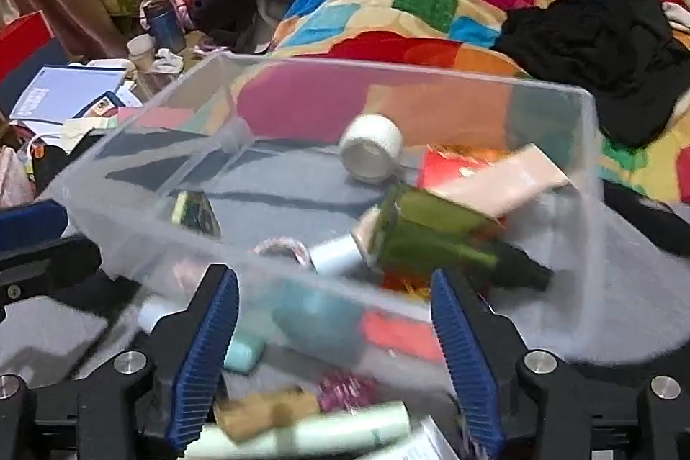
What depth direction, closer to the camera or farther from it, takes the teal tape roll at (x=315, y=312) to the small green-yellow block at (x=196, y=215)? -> farther
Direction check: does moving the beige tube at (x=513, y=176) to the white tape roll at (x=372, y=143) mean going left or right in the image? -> left
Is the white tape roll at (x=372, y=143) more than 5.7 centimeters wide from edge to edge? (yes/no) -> no
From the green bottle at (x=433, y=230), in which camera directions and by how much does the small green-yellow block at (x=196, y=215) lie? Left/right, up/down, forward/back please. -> left by 12.0 centimeters, up by 0.0 centimeters, forward by 5.2 centimeters
